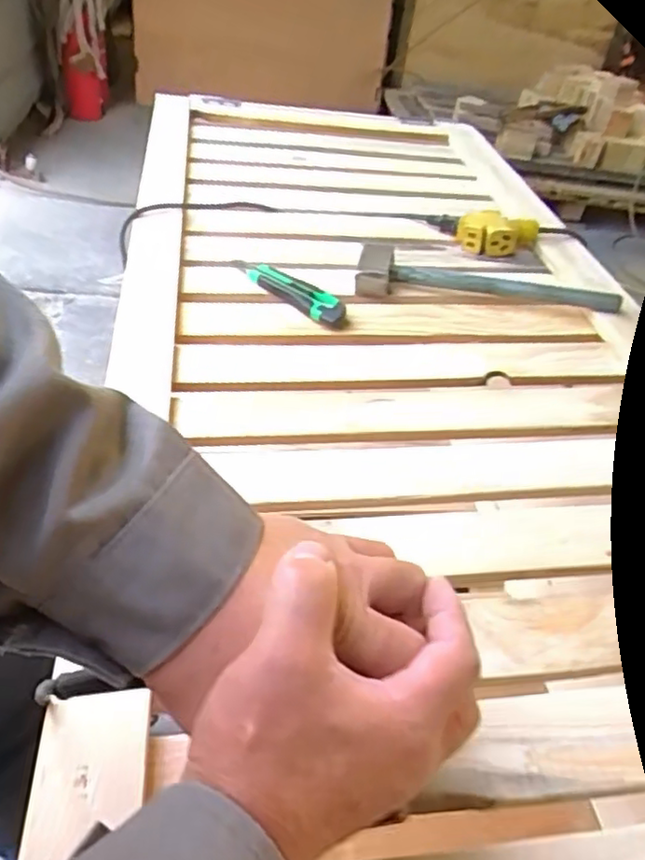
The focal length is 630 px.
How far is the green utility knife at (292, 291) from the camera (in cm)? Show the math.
Opposite edges: (237, 265), (346, 320)
Physical size parallel to the image plane ≈ 14.4 cm
Size in the image = √((346 - 237)² + (320 - 265)²) = 122 px
Distance = focal length · physical size / size in the image = 630 · 14.4 / 122 = 74.4 cm
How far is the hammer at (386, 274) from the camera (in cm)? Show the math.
Opposite edges: (355, 277), (621, 296)
Physical size parallel to the image plane ≈ 33.9 cm
Size in the image = √((621 - 355)² + (296 - 277)²) = 267 px
Distance = focal length · physical size / size in the image = 630 · 33.9 / 267 = 80.0 cm
